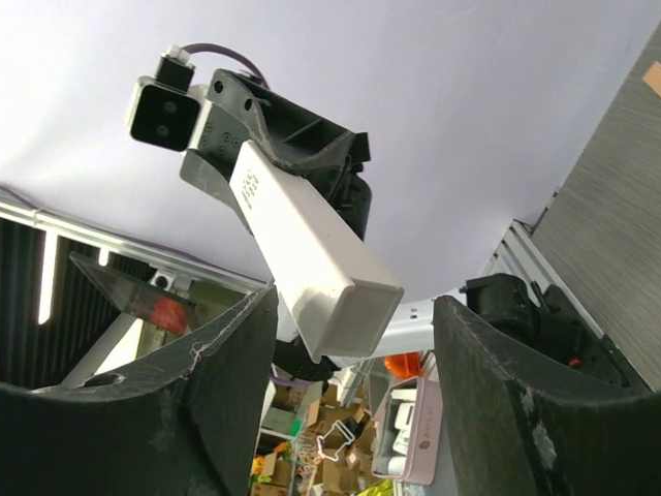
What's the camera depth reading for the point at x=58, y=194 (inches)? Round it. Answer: 33 inches, roughly.
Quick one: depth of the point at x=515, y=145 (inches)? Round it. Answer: Roughly 29 inches.
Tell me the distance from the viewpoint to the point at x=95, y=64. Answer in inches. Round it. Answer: Around 29 inches.
